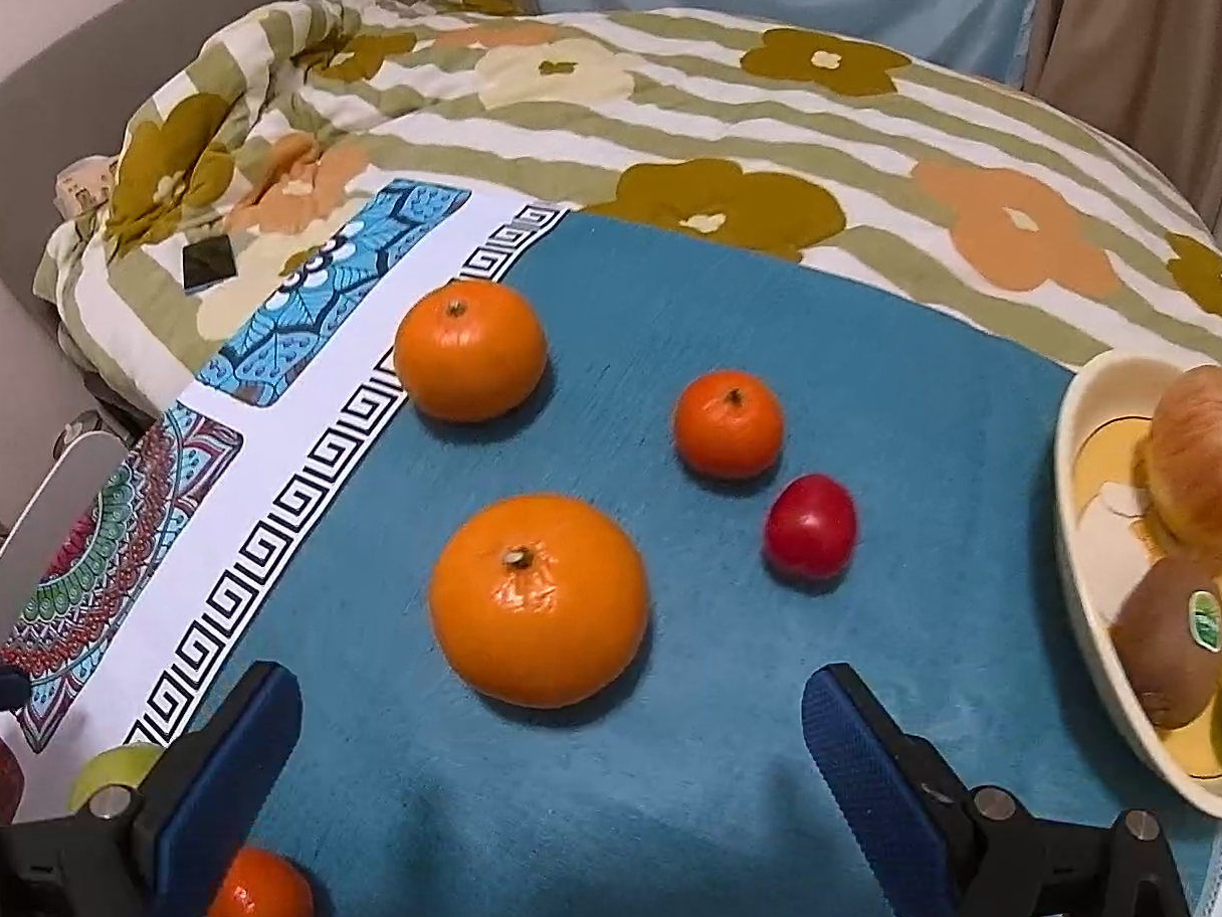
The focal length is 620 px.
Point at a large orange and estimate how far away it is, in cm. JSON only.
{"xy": [539, 599], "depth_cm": 15.0}
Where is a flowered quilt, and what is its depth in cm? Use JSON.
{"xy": [748, 115], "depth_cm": 68.7}
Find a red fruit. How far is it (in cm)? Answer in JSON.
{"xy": [810, 527], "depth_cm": 17.2}
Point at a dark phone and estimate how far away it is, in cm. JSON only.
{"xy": [207, 260], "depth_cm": 70.7}
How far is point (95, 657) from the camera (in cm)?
21.1
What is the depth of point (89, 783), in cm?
13.7
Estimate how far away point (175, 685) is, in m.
0.20
